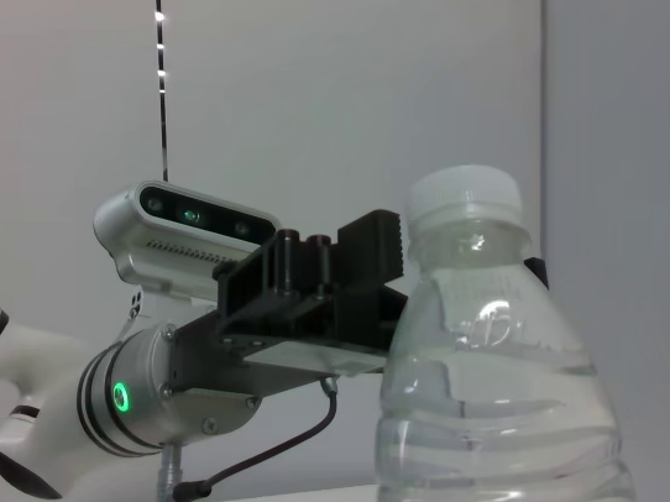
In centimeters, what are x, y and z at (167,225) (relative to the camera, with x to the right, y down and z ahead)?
(-7.4, -1.1, 33.0)

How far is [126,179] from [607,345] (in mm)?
501

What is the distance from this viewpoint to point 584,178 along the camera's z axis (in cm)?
76.4

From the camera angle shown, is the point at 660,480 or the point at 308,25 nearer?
the point at 660,480

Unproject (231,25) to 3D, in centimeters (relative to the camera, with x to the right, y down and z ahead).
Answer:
(-10.5, -22.9, 75.9)

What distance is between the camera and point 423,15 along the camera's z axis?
2.625ft

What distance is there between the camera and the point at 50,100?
2.356 ft

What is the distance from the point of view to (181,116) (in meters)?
0.75

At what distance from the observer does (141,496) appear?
30.69 inches

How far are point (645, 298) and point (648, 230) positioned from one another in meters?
0.06

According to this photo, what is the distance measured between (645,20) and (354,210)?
32.6cm

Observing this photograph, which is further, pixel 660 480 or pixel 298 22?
pixel 298 22

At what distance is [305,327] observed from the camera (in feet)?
0.76

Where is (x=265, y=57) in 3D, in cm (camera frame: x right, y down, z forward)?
(-7.2, -19.9, 76.7)

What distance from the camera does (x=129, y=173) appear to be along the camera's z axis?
0.75 m

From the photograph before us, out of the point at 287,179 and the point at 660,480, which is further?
the point at 287,179

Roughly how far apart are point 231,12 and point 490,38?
0.28 m

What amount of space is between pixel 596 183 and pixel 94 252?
501 mm

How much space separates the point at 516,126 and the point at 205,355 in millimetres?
633

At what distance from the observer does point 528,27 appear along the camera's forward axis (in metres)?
0.83

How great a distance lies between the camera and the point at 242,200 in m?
0.77
